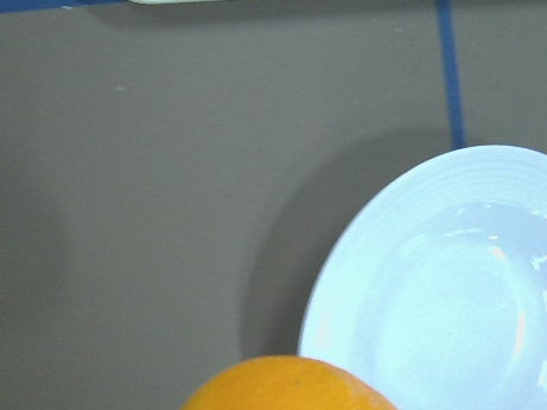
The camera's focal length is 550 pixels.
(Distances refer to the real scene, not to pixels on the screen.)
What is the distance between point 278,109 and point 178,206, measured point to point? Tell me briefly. It comes to 75 mm.
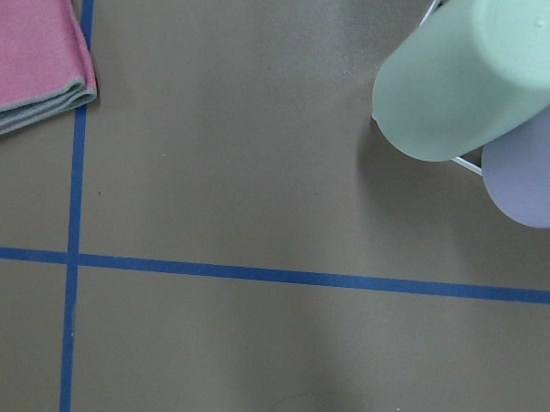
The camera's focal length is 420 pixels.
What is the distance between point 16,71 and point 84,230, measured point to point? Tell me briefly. It comes to 140 mm.
